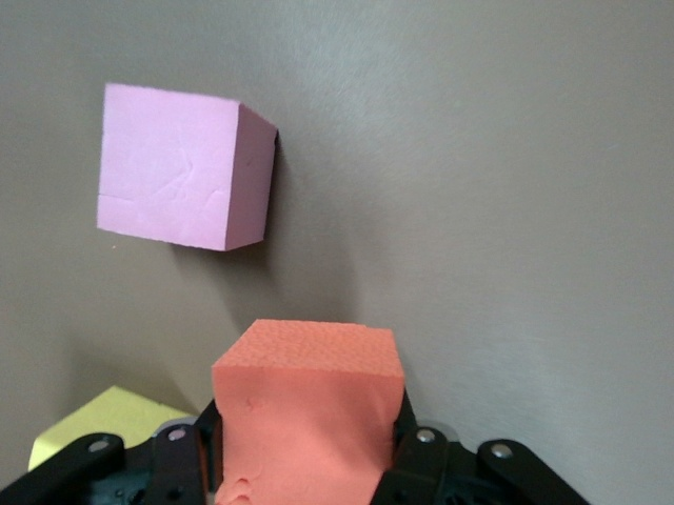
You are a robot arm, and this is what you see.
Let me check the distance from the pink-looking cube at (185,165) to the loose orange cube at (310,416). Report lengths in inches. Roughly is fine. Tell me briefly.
Estimated: 4 in.
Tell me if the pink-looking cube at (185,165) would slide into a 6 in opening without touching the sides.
yes
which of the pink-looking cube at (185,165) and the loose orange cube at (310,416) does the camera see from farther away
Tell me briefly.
Farther: the pink-looking cube
